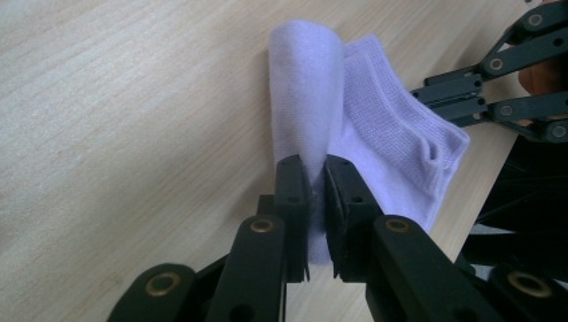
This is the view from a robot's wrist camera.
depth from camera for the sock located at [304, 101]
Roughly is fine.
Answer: Roughly 9 cm.
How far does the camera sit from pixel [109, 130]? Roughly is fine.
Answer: Roughly 9 cm.
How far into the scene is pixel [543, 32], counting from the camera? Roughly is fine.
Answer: Roughly 13 cm.
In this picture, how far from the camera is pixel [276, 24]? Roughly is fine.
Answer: Roughly 13 cm.
